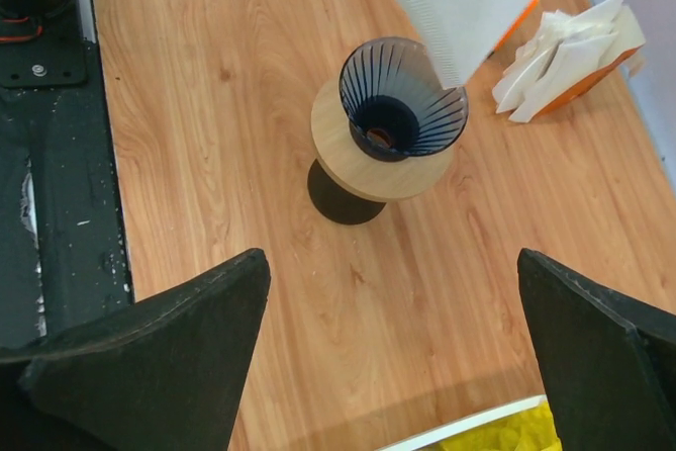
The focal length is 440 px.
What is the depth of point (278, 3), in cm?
52.6
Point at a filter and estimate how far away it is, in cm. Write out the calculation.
Pixel: (406, 112)
Endpoints: (393, 38), (414, 155)
Apparent size = sqrt((414 - 393)**2 + (155 - 38)**2) = 119 px
Physical size ~ 8.9 cm
Distance from the camera = focal length * physical size / apparent size = 440 * 8.9 / 119 = 32.9 cm
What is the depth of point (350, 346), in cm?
43.2
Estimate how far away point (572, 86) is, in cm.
55.0
